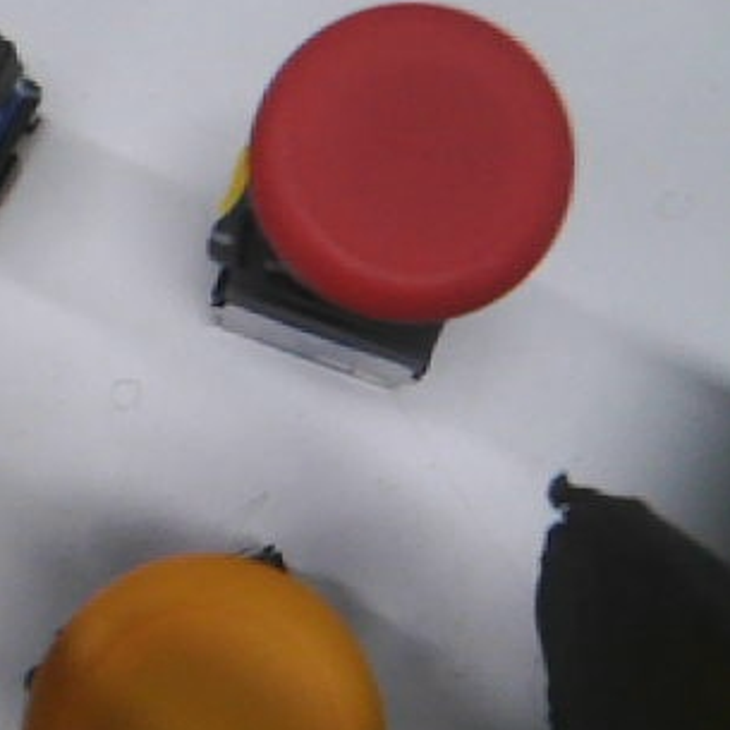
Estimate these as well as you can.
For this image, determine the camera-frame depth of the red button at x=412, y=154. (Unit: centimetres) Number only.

14

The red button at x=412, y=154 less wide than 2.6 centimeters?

no

